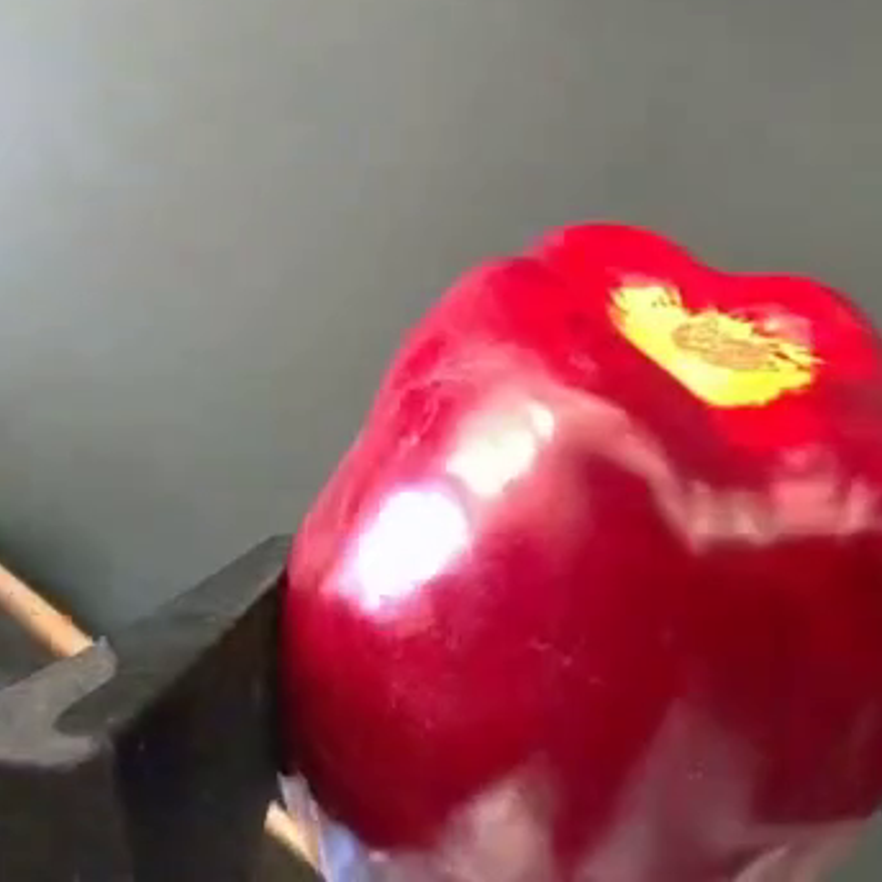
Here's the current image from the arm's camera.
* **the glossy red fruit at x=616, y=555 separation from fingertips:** 4.7 cm.
